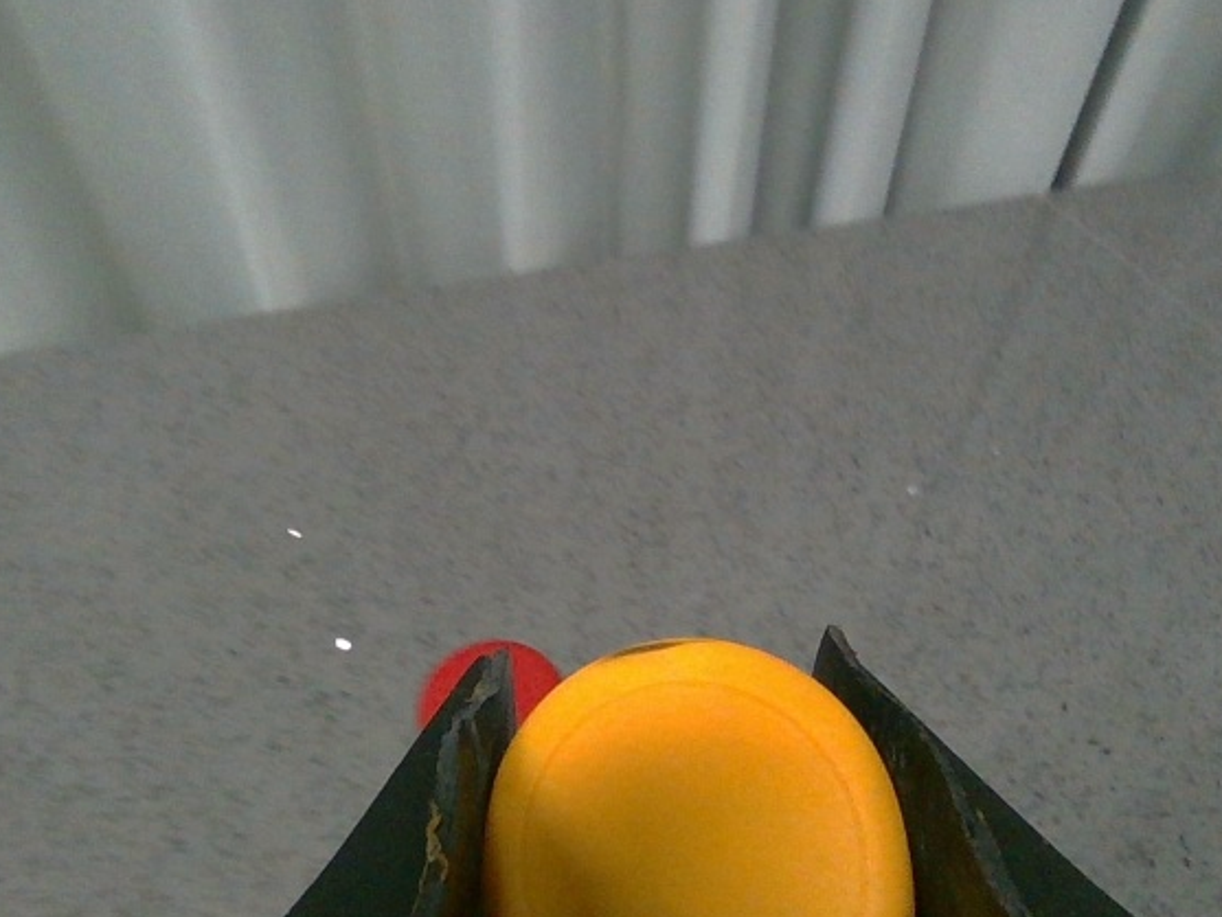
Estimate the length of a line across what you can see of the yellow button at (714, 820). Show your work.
Physical span ≈ 3.5 cm
Endpoints: (490, 820), (900, 820)
Span in pixels = 900 − 490 = 410 px
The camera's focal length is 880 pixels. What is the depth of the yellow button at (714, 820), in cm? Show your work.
Distance = focal length × physical span ÷ span in pixels = 880 × 3.5 ÷ 410 = 7.5 cm
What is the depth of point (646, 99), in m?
0.48
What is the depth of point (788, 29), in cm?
47.0
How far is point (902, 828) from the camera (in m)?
0.07
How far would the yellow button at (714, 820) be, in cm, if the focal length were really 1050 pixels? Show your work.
Distance = focal length × physical span ÷ span in pixels = 1050 × 3.5 ÷ 410 = 9.0 cm
